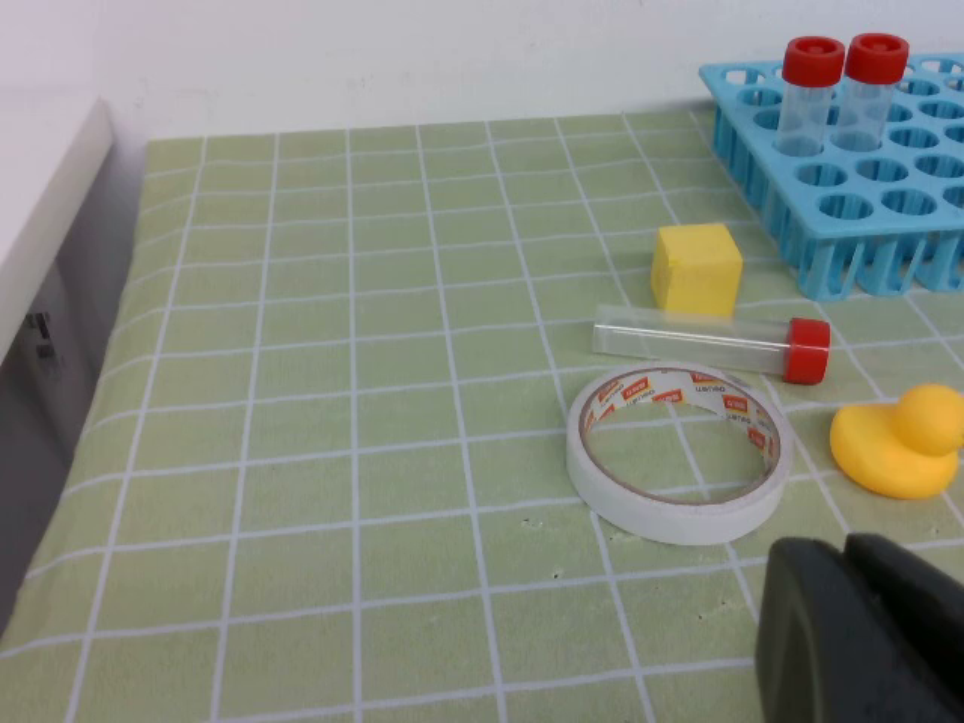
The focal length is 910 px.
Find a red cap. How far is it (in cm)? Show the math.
Location: (809, 351)
Edges: (804, 383), (810, 320)
Apparent size = √((810 - 804)² + (383 - 320)²) = 63 px
Actual size ≈ 3.0 cm
Distance from the camera = focal length × actual size / apparent size = 910 × 3.0 / 63 = 43.3 cm
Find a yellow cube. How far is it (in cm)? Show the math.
Location: (693, 270)
Edges: (697, 225), (697, 318)
Apparent size = 318 - 225 = 93 px
Actual size ≈ 4.8 cm
Distance from the camera = focal length × actual size / apparent size = 910 × 4.8 / 93 = 47.0 cm
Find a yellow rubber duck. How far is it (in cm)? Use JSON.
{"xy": [902, 437], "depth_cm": 37.0}
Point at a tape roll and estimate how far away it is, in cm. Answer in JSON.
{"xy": [681, 454], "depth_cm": 40.0}
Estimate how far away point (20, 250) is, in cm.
48.0
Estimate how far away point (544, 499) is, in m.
0.381
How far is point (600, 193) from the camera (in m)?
0.577
